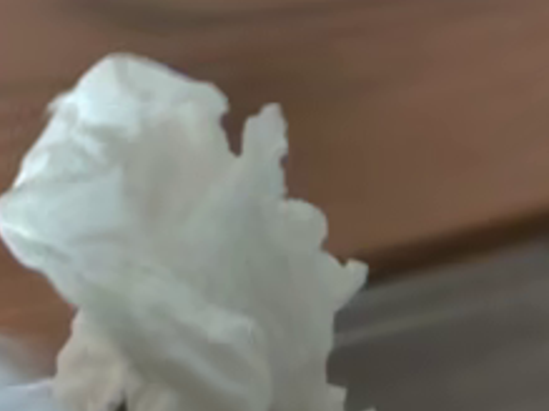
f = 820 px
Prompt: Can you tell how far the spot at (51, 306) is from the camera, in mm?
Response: 311 millimetres

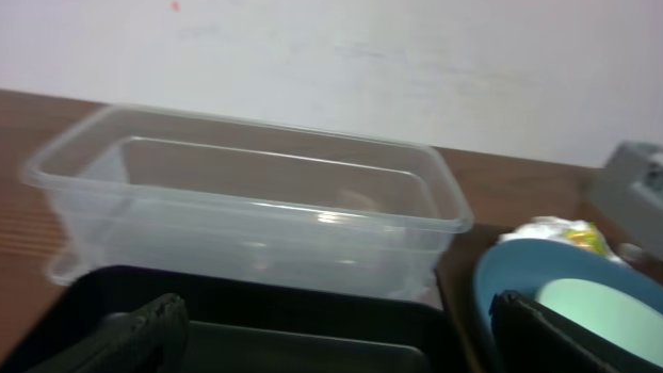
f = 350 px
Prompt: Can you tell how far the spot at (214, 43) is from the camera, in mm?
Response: 535 millimetres

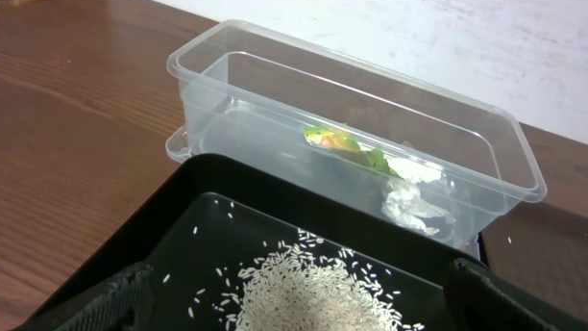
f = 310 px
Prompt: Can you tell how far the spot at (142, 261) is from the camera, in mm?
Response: 232 millimetres

